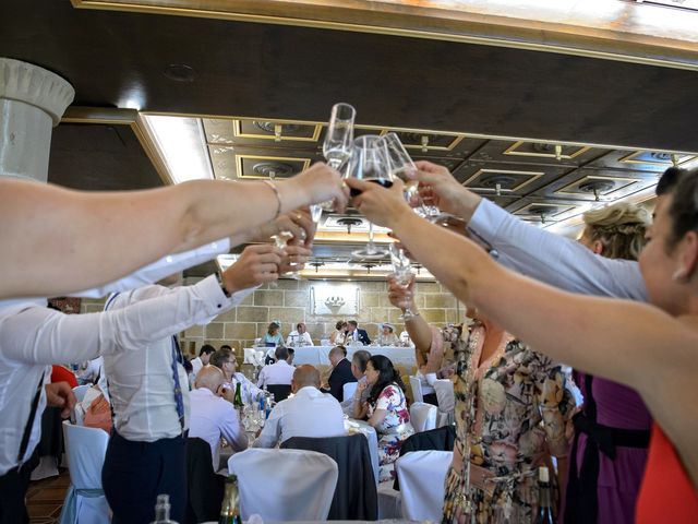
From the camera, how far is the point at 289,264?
1485mm

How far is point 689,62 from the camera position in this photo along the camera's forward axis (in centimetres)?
333

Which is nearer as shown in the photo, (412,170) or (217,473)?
(412,170)

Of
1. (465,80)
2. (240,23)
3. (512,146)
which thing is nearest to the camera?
(240,23)

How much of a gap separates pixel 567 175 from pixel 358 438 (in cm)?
500

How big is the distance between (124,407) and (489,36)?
2853 mm

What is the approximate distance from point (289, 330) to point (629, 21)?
13.7 metres

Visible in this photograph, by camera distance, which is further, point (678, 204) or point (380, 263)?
point (380, 263)

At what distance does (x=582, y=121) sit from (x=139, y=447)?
159 inches

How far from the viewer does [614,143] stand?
473cm

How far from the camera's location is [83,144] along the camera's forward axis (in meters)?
4.58

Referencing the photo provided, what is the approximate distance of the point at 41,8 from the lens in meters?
2.71

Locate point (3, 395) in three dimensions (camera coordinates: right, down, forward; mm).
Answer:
(-1090, 422, 1591)

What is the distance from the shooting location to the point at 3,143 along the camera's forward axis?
3.19 m

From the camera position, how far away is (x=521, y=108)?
3.96m

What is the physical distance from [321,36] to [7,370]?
2.41m

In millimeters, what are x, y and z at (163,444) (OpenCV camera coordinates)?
(-816, 801, 2209)

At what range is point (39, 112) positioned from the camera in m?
3.34

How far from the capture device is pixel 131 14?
280 cm

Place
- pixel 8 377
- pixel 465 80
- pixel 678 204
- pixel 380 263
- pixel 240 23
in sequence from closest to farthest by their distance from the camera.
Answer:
pixel 678 204, pixel 8 377, pixel 240 23, pixel 465 80, pixel 380 263

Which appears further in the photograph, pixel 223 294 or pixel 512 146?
pixel 512 146

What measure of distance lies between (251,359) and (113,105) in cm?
730

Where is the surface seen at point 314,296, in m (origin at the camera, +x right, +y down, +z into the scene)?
(-1.10, 1.10, 16.06)
